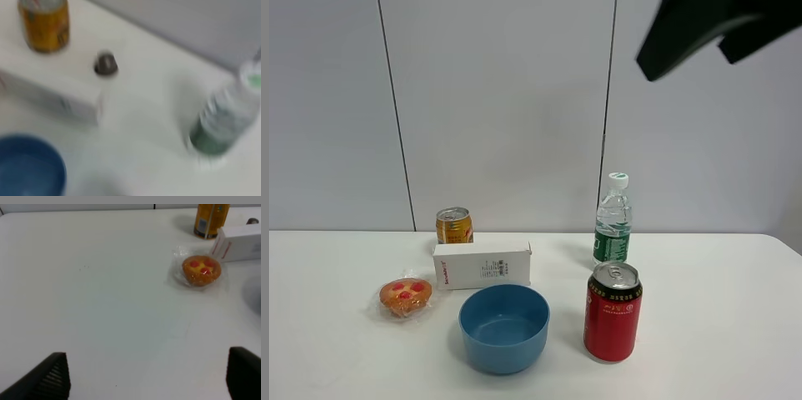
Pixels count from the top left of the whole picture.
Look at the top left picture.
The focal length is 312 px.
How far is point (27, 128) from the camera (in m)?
0.466
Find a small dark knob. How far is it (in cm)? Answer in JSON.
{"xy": [105, 63], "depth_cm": 51.8}
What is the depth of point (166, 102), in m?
0.541
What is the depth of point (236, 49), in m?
0.565
